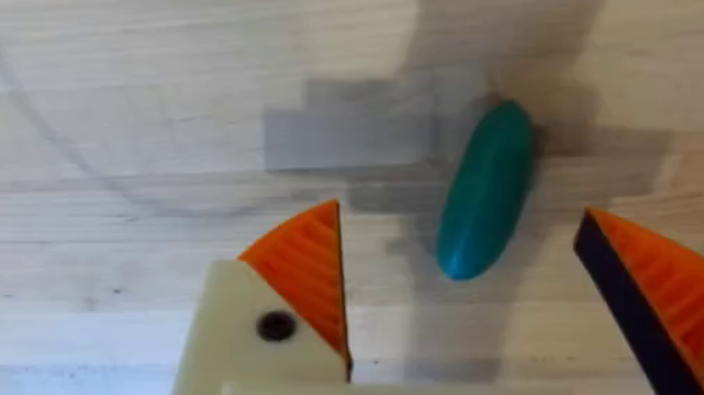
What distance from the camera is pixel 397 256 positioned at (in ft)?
0.889

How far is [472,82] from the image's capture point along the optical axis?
0.221 m

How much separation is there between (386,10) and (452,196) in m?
0.085

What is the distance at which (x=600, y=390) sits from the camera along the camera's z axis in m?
0.321

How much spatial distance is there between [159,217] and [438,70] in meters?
0.159

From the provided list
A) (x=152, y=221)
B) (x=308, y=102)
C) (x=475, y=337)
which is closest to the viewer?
(x=308, y=102)

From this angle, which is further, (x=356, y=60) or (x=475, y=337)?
(x=475, y=337)

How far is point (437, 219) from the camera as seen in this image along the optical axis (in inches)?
10.14

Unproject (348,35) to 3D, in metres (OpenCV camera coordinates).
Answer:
(-0.002, -0.068, 0.213)

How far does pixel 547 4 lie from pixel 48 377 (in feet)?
1.214

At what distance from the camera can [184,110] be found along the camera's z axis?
232 mm

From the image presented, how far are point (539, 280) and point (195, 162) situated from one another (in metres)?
0.190

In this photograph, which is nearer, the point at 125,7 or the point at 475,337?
the point at 125,7

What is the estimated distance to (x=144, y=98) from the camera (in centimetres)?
23.0

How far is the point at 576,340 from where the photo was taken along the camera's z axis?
0.979 feet

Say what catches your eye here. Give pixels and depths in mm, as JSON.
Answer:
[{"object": "vegetable", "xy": [487, 189], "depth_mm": 214}]

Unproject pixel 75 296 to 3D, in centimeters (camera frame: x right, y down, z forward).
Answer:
(-16.3, 5.9, 29.5)

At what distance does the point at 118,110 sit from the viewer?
23.3 cm
